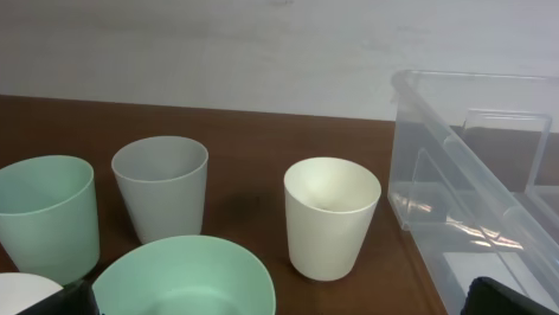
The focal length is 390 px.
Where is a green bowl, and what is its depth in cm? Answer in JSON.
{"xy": [184, 293], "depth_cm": 30.1}
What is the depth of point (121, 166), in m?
0.322
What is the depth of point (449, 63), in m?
0.578
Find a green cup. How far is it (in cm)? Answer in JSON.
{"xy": [37, 197], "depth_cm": 31.5}
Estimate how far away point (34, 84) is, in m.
0.624
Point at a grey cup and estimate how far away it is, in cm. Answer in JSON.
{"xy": [160, 162], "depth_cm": 35.8}
